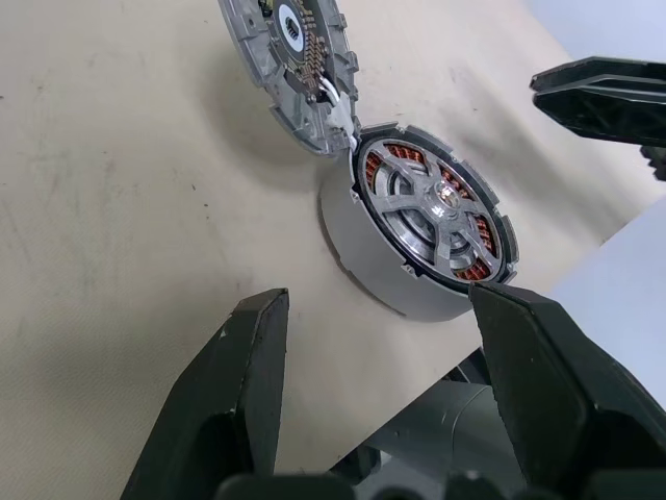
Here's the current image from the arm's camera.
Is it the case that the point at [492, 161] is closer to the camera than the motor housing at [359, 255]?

No

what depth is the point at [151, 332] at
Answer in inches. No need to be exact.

5 inches

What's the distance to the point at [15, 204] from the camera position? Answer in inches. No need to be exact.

4 inches

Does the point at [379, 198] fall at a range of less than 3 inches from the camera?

No

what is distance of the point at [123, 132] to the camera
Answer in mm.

141 millimeters

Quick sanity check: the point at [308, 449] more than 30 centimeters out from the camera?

No

